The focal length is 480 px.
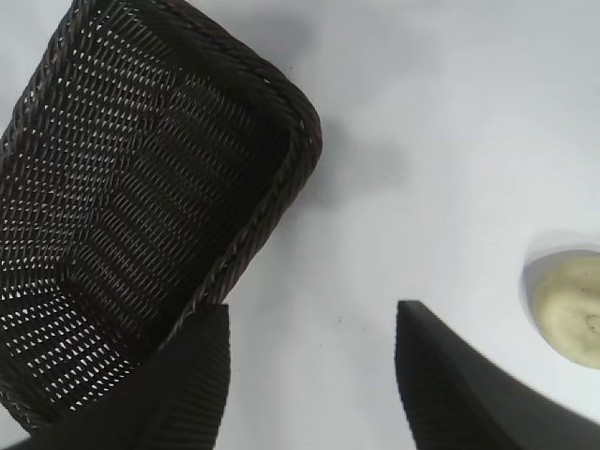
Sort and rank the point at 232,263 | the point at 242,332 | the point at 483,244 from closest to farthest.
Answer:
the point at 232,263 < the point at 483,244 < the point at 242,332

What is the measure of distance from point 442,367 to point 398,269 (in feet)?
0.780

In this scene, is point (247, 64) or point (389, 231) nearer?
point (247, 64)

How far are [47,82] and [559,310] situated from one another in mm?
340

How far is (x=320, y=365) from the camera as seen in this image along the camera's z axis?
0.341 m

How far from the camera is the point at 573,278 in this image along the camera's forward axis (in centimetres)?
27.1

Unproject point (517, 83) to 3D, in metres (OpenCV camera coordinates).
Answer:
(0.135, -0.082, 0.305)

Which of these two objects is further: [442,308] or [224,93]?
[224,93]

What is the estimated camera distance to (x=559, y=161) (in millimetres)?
296

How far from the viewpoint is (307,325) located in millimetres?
344

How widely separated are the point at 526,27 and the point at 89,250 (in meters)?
0.363

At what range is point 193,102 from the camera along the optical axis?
379 millimetres

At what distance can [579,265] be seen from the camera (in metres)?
0.277

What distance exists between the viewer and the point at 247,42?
36.7 cm

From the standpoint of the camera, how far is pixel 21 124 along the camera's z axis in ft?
1.033

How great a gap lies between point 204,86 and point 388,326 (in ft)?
0.745

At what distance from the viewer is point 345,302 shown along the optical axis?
336 mm

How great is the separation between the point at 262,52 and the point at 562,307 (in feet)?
0.861

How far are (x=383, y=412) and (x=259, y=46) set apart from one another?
278 millimetres

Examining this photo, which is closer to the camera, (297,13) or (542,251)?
(542,251)

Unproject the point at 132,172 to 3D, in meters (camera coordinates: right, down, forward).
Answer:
(-0.137, -0.034, 0.389)

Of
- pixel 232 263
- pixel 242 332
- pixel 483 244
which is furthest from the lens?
pixel 242 332

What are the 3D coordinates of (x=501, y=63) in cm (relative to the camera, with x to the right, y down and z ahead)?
(12.6, -9.6, 30.9)
